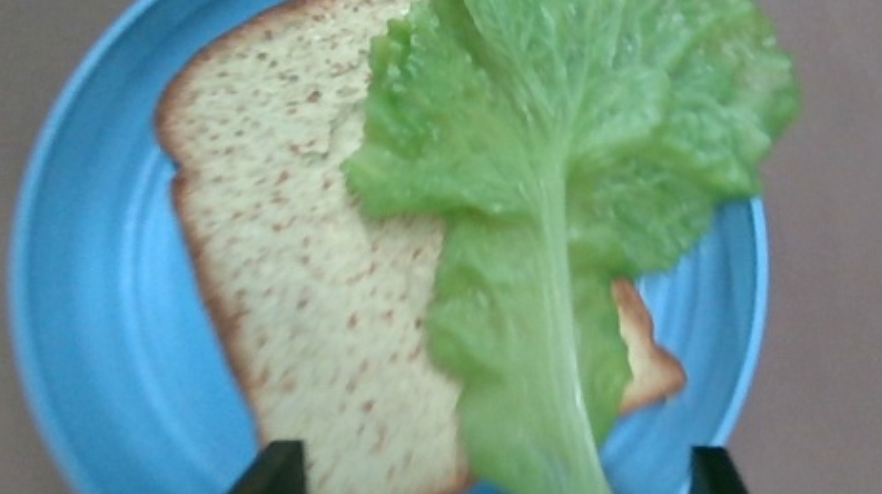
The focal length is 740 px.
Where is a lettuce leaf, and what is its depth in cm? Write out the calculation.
Location: (588, 88)
Edge pixels: (366, 122), (690, 247)
Apparent size = √((690 - 366)² + (247 - 122)²) = 347 px
True size ≈ 9.3 cm
Depth = focal length · true size / apparent size = 740 · 9.3 / 347 = 19.8 cm
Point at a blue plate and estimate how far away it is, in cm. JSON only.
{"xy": [138, 409], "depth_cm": 19.5}
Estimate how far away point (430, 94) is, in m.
0.19
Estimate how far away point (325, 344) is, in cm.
19.5
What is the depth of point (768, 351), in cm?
24.1
